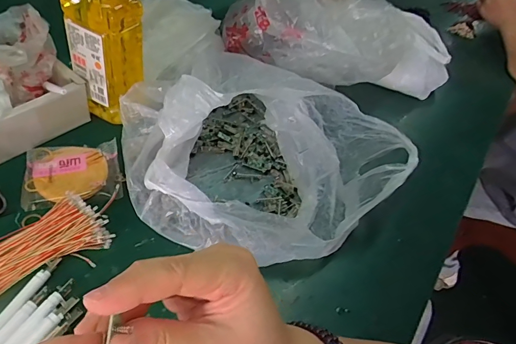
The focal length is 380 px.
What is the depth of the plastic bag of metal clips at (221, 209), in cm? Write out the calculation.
Opposite edges: (121, 101), (390, 194)
True span ≈ 34.5 cm
Span in pixels = √((390 − 121)² + (194 − 101)²) = 285 px
Distance = focal length × true span / span in pixels = 380 × 34.5 / 285 = 46.0 cm
